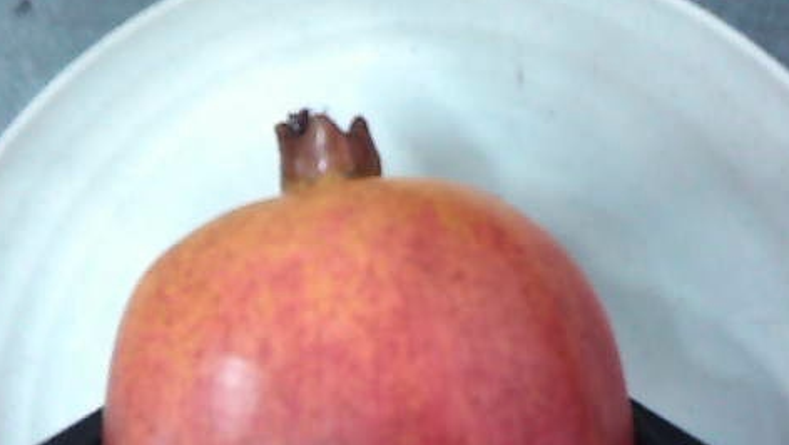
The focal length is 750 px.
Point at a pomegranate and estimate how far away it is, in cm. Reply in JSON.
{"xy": [370, 415], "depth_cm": 8.0}
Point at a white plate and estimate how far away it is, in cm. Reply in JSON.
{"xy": [529, 72], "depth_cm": 16.3}
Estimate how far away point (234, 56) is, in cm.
16.6
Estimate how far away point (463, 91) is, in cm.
16.9
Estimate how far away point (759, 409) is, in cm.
14.9
